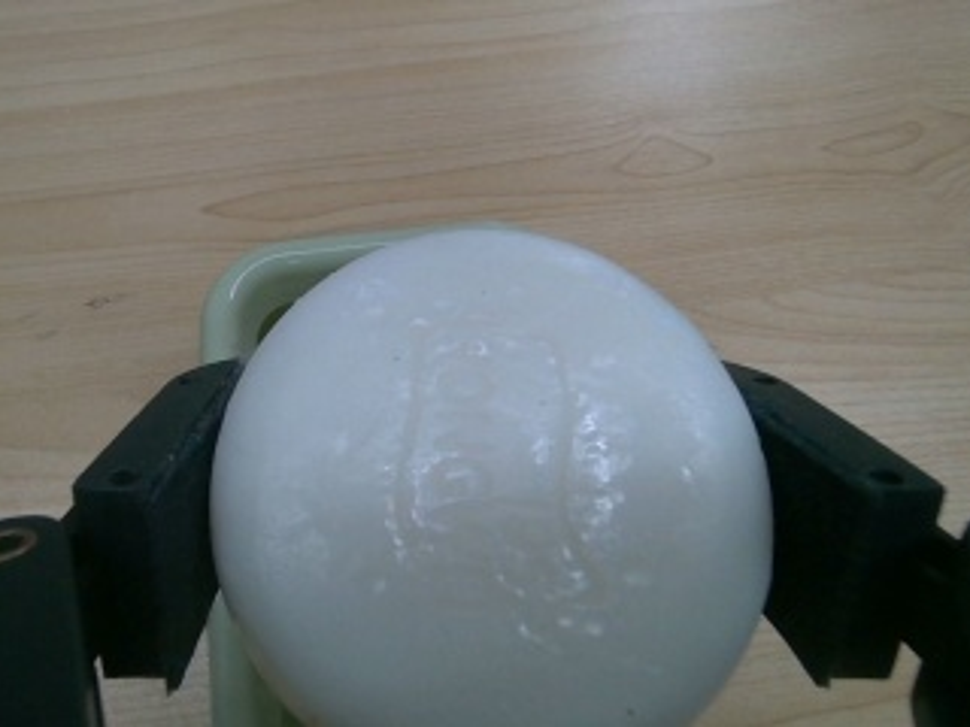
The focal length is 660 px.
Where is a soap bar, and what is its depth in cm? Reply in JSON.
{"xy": [492, 501], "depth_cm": 6.5}
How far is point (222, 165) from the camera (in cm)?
20.0
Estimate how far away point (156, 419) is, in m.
0.078
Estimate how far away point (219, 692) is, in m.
0.117
